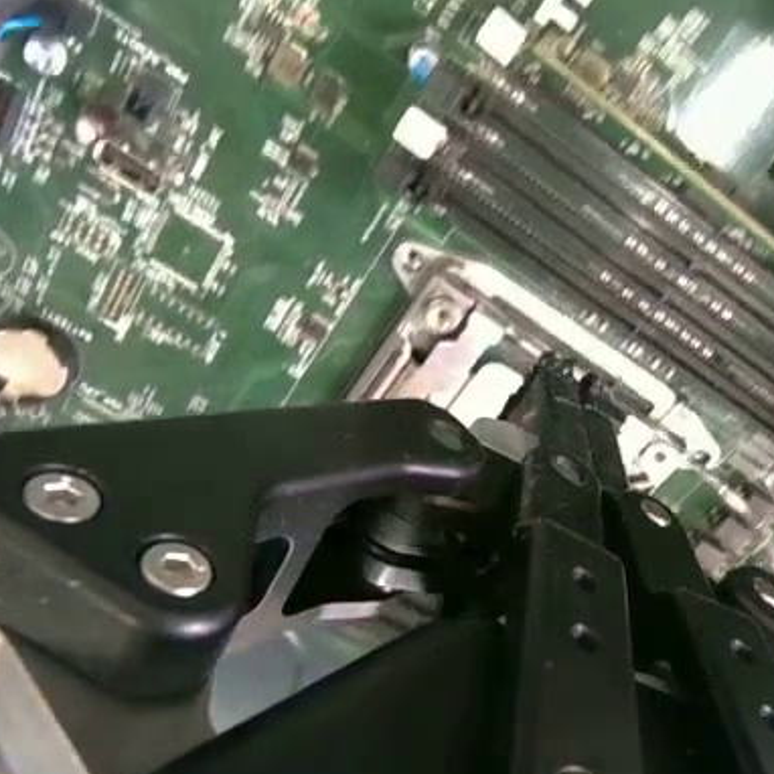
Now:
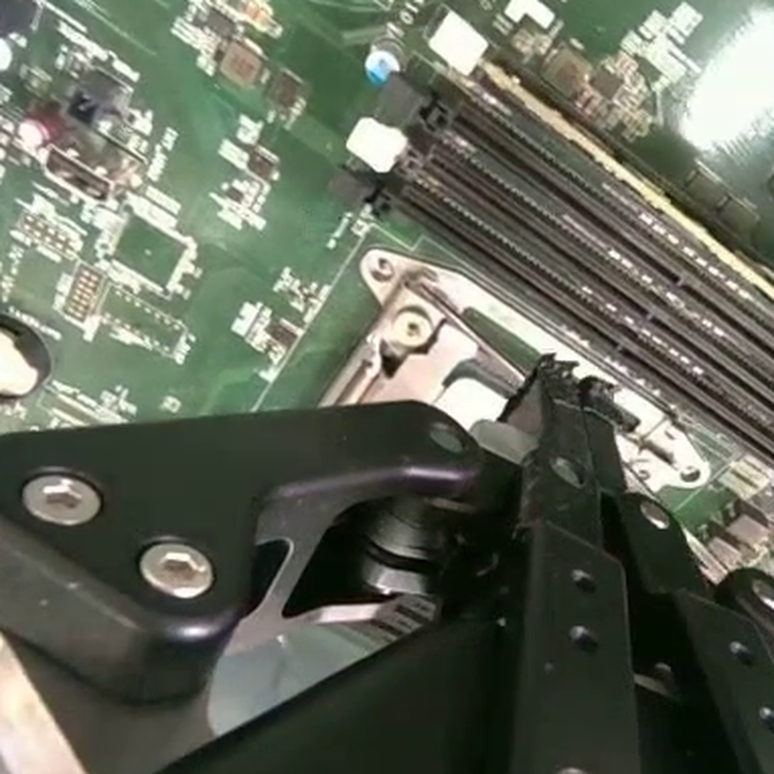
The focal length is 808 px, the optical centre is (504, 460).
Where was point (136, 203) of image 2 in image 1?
[178, 201]
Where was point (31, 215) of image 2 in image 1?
[72, 216]
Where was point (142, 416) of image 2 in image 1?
[163, 415]
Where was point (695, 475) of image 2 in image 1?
[706, 458]
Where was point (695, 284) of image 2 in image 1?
[707, 268]
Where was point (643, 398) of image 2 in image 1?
[658, 380]
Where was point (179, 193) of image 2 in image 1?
[220, 191]
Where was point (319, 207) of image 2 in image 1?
[354, 202]
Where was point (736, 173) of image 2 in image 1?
[742, 162]
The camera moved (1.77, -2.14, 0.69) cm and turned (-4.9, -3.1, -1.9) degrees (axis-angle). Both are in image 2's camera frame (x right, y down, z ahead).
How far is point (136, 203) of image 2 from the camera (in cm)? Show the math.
Same point in image 1: (178, 201)
Lens distortion: small
With the camera's turn undone = (178, 201) rotated by (4.9, 3.1, 1.9) degrees = (228, 118)
Shift in x = 228 - 136 = 92 px
Pixels from centre = 228 - 504 = -276 px
Depth = (focal length * move right - pixels from centre * move ahead) / shift = (808 * 1.77 - (-276) * 0.69) / 92 = (1430.16 - (-190.44)) / 92 = 1620.6 / 92 = 17.6 cm
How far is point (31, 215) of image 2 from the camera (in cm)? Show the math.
Same point in image 1: (72, 216)
Lens distortion: small
With the camera's turn undone = (72, 216) rotated by (4.9, 3.1, 1.9) degrees = (124, 132)
Shift in x = 124 - 31 = 93 px
Pixels from centre = 124 - 504 = -380 px
Depth = (focal length * move right - pixels from centre * move ahead) / shift = (808 * 1.77 - (-380) * 0.69) / 93 = (1430.16 - (-262.2)) / 93 = 1692.36 / 93 = 18.2 cm
